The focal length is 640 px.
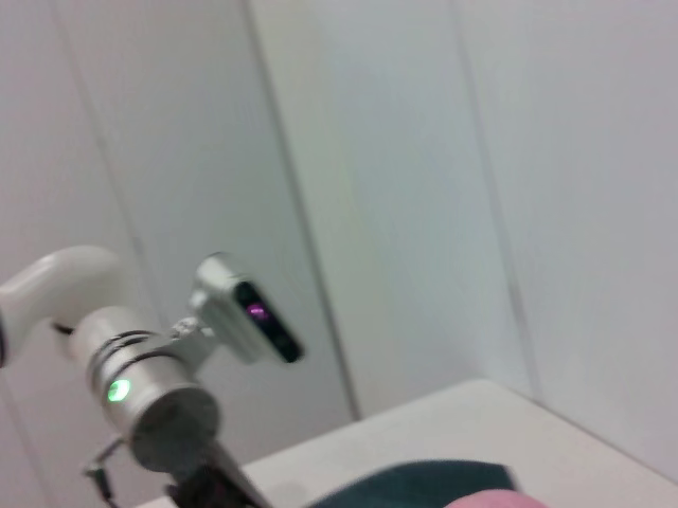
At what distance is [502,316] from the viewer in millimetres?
769

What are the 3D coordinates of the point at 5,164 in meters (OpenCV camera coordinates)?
(-0.698, -0.191, 1.327)

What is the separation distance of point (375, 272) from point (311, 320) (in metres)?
0.432

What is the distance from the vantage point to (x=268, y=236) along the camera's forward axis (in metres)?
1.456

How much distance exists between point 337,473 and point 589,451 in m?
0.271

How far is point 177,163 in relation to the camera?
139.1cm

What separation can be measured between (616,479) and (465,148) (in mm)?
370

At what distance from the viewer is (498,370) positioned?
821 mm

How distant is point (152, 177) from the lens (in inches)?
54.57

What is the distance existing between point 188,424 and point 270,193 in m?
1.080

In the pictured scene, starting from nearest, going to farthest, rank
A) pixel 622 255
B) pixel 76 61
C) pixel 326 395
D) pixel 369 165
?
pixel 622 255 → pixel 369 165 → pixel 76 61 → pixel 326 395

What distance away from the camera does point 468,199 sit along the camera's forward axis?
748 mm

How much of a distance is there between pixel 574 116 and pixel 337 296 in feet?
3.037

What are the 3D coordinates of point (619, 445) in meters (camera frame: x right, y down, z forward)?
(0.273, 0.188, 0.648)

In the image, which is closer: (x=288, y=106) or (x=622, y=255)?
(x=622, y=255)

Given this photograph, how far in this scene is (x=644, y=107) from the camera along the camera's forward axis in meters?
0.489

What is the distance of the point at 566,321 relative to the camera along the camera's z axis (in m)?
0.661

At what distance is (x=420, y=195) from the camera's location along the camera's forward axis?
0.851m

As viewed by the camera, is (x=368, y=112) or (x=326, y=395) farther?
(x=326, y=395)

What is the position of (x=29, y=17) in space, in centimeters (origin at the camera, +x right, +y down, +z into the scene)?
(-63.0, -47.8, 128.5)

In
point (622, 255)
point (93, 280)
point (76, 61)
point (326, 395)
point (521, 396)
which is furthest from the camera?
point (326, 395)

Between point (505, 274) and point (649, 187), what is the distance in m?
0.243

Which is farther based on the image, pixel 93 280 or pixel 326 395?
pixel 326 395
